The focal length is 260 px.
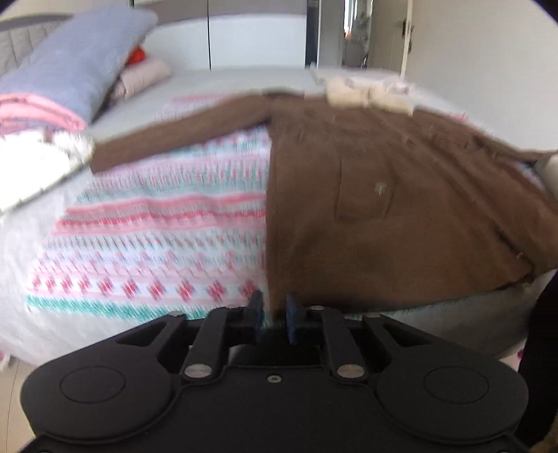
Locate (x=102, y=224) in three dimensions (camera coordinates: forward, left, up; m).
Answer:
(0.269, 0.211, 0.014)

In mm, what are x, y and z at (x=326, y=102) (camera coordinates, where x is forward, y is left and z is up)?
(592, -133, 341)

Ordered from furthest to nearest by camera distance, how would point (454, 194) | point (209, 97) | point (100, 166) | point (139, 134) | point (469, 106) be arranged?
1. point (469, 106)
2. point (209, 97)
3. point (139, 134)
4. point (100, 166)
5. point (454, 194)

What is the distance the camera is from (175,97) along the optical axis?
75.8cm

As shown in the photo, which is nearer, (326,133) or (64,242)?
(64,242)

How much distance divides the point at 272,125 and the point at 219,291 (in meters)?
0.33

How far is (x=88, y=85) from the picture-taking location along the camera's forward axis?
0.59 metres

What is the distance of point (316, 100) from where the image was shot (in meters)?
0.60

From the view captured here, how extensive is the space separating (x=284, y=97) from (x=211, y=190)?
0.41 meters

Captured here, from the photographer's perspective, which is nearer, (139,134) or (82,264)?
(82,264)

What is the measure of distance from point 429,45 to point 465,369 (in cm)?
244.3

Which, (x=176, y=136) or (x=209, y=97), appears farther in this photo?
(x=209, y=97)

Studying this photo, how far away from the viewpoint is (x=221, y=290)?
0.705 ft

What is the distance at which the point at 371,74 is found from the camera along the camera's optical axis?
1196 mm

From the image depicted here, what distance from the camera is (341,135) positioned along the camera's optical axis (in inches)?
15.90

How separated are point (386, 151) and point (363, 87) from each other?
473 millimetres

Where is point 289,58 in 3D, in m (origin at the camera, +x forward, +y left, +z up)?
(1.927, -0.137, 1.591)

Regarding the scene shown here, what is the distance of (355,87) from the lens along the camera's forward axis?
27.10 inches

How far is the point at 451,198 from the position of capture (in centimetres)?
26.7

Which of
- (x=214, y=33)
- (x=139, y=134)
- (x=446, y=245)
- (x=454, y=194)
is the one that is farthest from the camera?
(x=214, y=33)

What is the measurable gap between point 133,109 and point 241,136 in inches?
21.11

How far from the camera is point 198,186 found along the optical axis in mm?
326

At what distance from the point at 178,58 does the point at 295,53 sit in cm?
106.6
